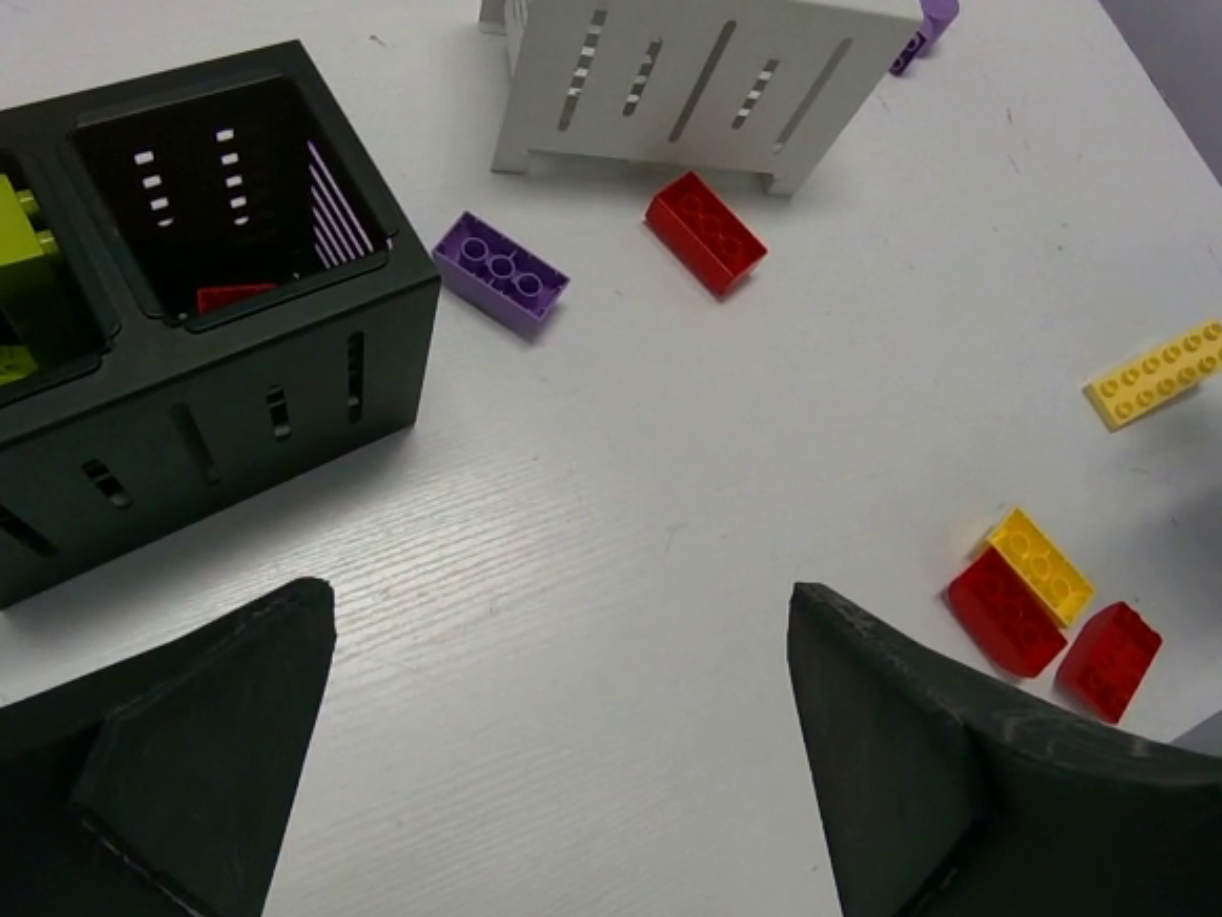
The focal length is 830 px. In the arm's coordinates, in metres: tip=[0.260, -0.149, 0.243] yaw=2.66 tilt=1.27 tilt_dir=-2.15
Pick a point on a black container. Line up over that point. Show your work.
Black container: pixel (219, 173)
Spot straight below the gripper: (424, 732)
Offset right in the image ~ -0.101 m
Offset up in the image ~ 0.192 m
Image right, in the arm's axes = (cos(yaw), sin(yaw)) = (cos(2.66), sin(2.66)) = (-0.886, 0.463)
Image up, in the arm's axes = (-sin(yaw), cos(yaw)) = (-0.463, -0.886)
Move = offset right * image right + offset up * image up = -0.101 * (-0.886, 0.463) + 0.192 * (-0.463, -0.886) = (0.001, -0.217) m
Goal = tip + move = (0.260, -0.149) + (0.001, -0.217) = (0.261, -0.366) m
Distance to move = sqrt(0.001**2 + (-0.217)**2) = 0.217 m
Lined up before moving (within 0.02 m)? 0.217 >= 0.02, so no
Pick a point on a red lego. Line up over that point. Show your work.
Red lego: pixel (697, 226)
Spot straight below the gripper: (424, 732)
Offset right in the image ~ 0.128 m
Offset up in the image ~ 0.275 m
Image right, in the arm's axes = (cos(yaw), sin(yaw)) = (cos(2.66), sin(2.66)) = (-0.886, 0.463)
Image up, in the arm's axes = (-sin(yaw), cos(yaw)) = (-0.463, -0.886)
Move = offset right * image right + offset up * image up = 0.128 * (-0.886, 0.463) + 0.275 * (-0.463, -0.886) = (-0.241, -0.184) m
Goal = tip + move = (0.260, -0.149) + (-0.241, -0.184) = (0.019, -0.333) m
Distance to move = sqrt((-0.241)**2 + (-0.184)**2) = 0.303 m
Lined up before moving (within 0.02 m)? 0.303 >= 0.02, so no
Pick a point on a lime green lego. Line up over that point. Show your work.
Lime green lego: pixel (5, 362)
Spot straight below the gripper: (424, 732)
Offset right in the image ~ -0.173 m
Offset up in the image ~ 0.125 m
Image right, in the arm's axes = (cos(yaw), sin(yaw)) = (cos(2.66), sin(2.66)) = (-0.886, 0.463)
Image up, in the arm's axes = (-sin(yaw), cos(yaw)) = (-0.463, -0.886)
Move = offset right * image right + offset up * image up = -0.173 * (-0.886, 0.463) + 0.125 * (-0.463, -0.886) = (0.095, -0.191) m
Goal = tip + move = (0.260, -0.149) + (0.095, -0.191) = (0.355, -0.340) m
Distance to move = sqrt(0.095**2 + (-0.191)**2) = 0.213 m
Lined up before moving (within 0.02 m)? 0.213 >= 0.02, so no
